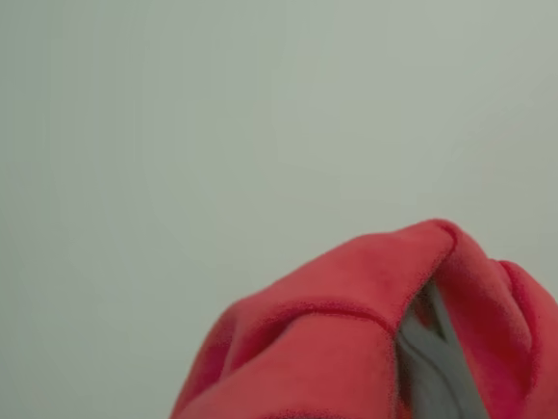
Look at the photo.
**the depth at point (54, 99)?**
About 60.1 cm.

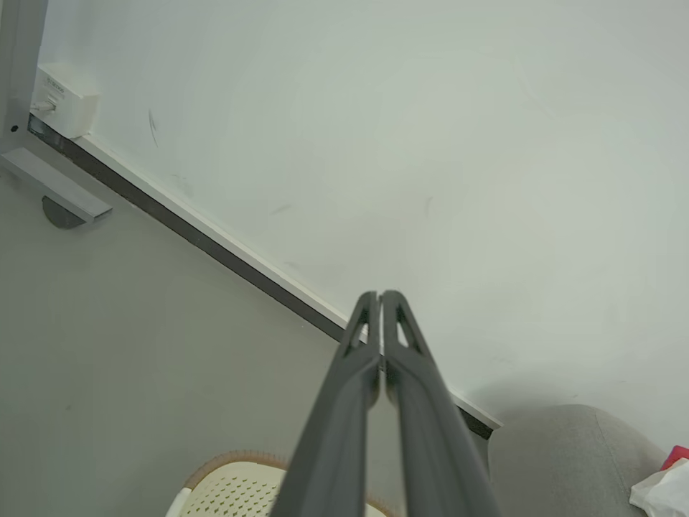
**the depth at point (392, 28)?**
About 49.1 cm.

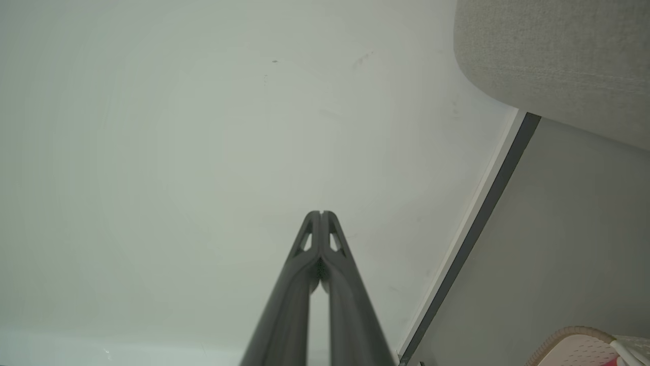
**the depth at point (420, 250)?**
About 71.8 cm.

